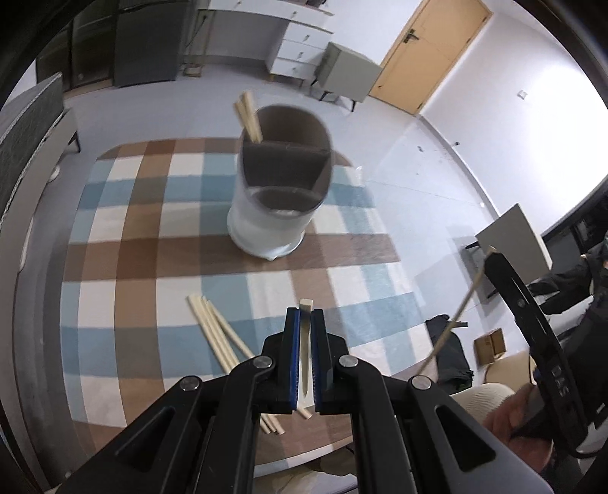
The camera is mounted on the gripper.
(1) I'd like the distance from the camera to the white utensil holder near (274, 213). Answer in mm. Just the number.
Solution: 246
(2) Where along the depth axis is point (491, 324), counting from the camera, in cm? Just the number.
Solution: 106.2
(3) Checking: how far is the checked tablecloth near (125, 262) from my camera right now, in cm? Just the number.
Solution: 25.5
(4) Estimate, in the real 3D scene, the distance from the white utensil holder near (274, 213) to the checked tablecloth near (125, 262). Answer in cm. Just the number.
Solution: 21.9
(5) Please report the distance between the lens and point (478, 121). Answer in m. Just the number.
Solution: 1.737
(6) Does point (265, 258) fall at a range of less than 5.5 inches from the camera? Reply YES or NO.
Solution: NO
